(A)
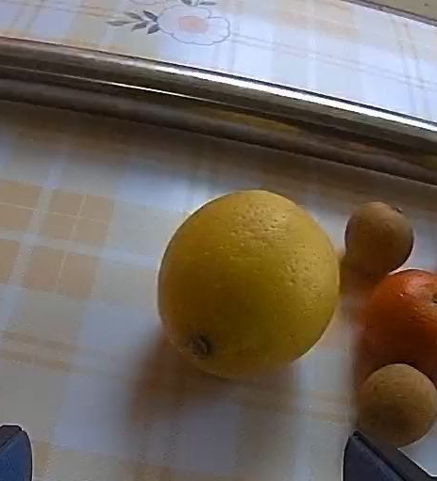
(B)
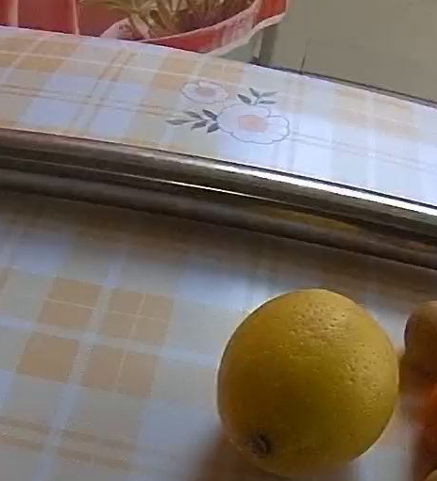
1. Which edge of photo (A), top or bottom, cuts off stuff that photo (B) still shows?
top
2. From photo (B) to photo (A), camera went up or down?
down
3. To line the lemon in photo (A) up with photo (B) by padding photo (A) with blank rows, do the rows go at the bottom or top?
top
